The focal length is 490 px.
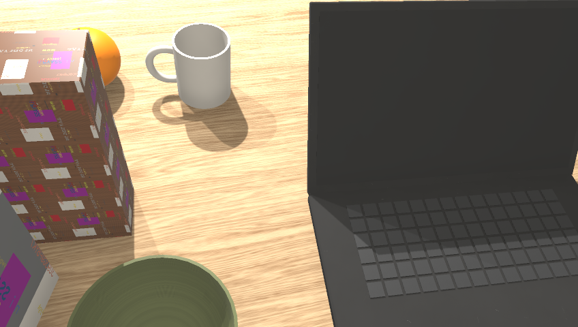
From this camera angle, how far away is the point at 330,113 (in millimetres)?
532

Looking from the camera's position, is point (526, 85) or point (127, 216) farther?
point (526, 85)

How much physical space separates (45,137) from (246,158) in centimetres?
25.8

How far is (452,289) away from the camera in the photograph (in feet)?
1.654

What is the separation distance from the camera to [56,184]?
0.434 metres

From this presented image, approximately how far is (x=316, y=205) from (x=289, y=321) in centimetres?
13.4

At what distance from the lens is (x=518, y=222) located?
1.847 feet

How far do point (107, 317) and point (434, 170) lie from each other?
0.390 m

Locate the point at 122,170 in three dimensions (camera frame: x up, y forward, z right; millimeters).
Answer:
(-7, 491, -169)

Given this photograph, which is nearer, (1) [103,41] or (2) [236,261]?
(2) [236,261]

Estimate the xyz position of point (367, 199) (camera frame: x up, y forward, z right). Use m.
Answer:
(-0.042, 0.565, 0.092)

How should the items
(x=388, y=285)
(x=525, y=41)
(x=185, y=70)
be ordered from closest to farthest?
(x=388, y=285), (x=525, y=41), (x=185, y=70)

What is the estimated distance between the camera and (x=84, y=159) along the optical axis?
1.358 feet

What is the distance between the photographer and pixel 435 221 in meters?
0.553

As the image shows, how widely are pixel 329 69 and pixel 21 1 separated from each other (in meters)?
0.537

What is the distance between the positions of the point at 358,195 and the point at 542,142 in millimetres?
239

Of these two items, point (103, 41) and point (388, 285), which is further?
point (103, 41)

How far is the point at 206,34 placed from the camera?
2.081 feet

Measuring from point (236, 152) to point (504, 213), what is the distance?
0.329 m

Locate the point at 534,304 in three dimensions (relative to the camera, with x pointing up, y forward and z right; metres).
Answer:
(-0.146, 0.502, 0.254)

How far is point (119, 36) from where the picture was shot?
0.721 metres

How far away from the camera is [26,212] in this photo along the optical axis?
46.1 centimetres

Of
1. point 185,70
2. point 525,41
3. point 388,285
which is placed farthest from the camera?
point 185,70
